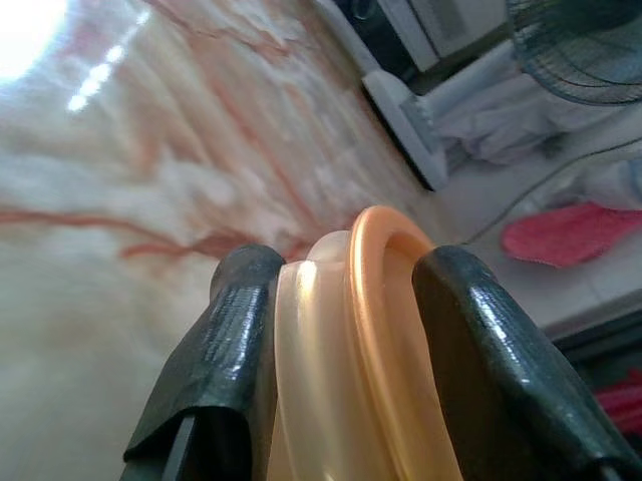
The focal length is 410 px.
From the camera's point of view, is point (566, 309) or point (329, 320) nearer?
point (329, 320)

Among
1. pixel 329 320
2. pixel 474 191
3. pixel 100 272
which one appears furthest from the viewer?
pixel 474 191

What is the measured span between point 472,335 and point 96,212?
10.5cm

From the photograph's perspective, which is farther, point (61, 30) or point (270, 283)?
point (61, 30)

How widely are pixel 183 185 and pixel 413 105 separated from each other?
0.579m

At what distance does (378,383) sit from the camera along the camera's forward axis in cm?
7.6

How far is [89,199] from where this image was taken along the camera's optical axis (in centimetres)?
11.5

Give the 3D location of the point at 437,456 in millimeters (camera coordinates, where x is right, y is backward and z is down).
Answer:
(21, -78, 41)

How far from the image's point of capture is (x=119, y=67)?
0.156 metres

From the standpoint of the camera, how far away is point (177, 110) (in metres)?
0.174

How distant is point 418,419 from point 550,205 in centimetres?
87.4

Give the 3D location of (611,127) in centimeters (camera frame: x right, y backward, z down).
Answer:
(57.9, -81.7, -23.6)

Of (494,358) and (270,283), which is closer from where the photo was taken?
(494,358)

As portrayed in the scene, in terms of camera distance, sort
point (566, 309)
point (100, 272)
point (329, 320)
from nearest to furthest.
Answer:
point (329, 320) → point (100, 272) → point (566, 309)

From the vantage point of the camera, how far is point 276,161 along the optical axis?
235 mm

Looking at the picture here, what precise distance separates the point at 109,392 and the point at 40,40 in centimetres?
11.6

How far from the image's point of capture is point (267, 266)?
95 mm

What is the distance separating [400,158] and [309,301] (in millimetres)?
581

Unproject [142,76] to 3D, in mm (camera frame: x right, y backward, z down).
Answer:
(-76, -166, -69)

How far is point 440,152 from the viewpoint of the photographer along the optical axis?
69.0cm

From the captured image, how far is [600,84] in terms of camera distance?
1.898 ft

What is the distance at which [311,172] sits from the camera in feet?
0.898

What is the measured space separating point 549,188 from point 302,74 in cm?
67.0
